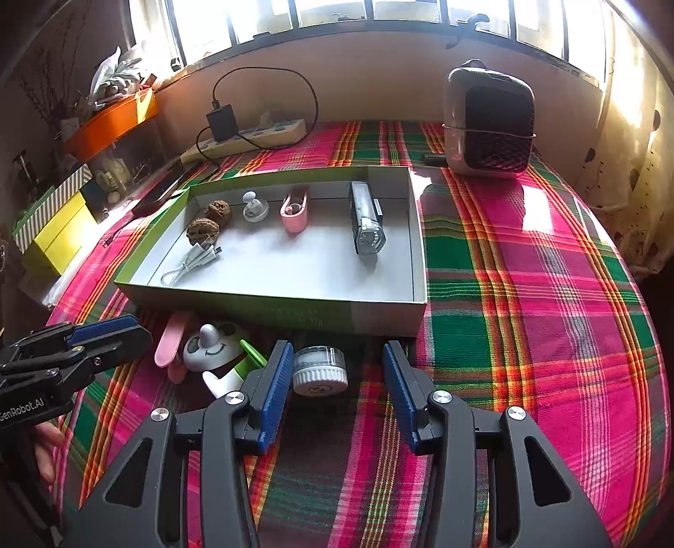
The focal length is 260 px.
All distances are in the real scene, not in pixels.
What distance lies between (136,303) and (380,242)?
8.58 inches

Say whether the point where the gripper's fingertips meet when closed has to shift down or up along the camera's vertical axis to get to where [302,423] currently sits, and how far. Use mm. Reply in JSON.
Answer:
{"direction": "down", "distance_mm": 38}

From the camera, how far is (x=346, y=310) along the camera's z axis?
132 millimetres

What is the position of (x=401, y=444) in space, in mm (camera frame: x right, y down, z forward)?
(33, 81, 108)

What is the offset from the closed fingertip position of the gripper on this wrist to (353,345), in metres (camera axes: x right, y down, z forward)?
(0.010, 0.000, 0.018)

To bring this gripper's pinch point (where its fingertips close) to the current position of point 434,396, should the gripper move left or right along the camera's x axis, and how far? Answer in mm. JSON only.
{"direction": "right", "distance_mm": 32}

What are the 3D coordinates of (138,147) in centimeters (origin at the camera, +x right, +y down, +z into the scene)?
(-45.9, -31.6, 41.2)

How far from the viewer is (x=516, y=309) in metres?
0.14

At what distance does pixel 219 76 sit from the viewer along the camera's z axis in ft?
1.25

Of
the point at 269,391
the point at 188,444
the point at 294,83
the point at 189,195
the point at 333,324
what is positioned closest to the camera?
the point at 188,444

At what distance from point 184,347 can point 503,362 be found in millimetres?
194

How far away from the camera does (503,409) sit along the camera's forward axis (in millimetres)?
108

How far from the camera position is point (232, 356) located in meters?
0.13

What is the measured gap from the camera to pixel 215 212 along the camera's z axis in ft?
0.74

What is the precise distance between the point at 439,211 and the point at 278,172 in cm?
15.8

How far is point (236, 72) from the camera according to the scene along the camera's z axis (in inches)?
14.89

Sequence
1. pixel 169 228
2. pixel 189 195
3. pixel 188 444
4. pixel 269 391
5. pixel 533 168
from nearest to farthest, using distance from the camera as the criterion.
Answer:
1. pixel 188 444
2. pixel 269 391
3. pixel 169 228
4. pixel 189 195
5. pixel 533 168

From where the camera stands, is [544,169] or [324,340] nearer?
[324,340]

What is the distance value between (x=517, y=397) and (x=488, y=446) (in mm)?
73

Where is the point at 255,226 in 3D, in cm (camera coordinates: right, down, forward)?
(-7.6, -5.4, 23.5)

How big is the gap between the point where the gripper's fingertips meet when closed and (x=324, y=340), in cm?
2.4

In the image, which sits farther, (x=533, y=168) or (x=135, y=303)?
(x=533, y=168)

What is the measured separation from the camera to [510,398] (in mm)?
110

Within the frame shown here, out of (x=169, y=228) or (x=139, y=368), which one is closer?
(x=139, y=368)

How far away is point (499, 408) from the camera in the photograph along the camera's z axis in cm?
10.9

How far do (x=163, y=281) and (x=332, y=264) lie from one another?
0.518 ft

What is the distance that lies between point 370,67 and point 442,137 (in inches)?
7.63
